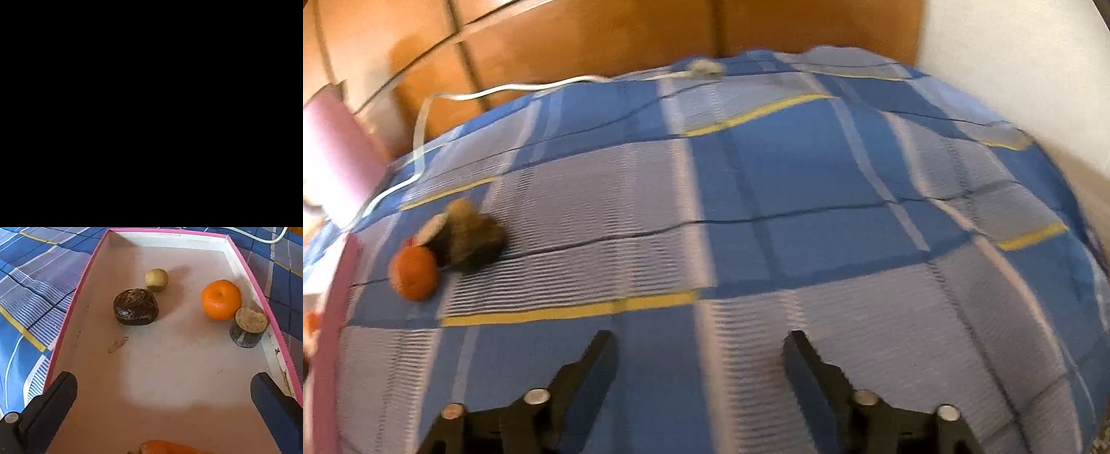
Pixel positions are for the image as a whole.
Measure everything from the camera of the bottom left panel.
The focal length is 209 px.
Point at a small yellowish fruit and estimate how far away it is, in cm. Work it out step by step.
Location: (157, 279)
Opposite edges: (145, 284), (168, 276)
Apparent span = √((168 − 145)² + (284 − 276)²) = 24 px
True span ≈ 2.7 cm
Distance = focal length × true span / apparent span = 209 × 2.7 / 24 = 23.5 cm
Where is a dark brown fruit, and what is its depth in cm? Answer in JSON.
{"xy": [135, 307], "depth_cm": 19.0}
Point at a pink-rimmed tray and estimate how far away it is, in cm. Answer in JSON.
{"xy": [267, 305], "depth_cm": 19.5}
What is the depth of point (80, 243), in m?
0.334
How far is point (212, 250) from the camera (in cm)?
31.5
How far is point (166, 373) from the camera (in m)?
0.170
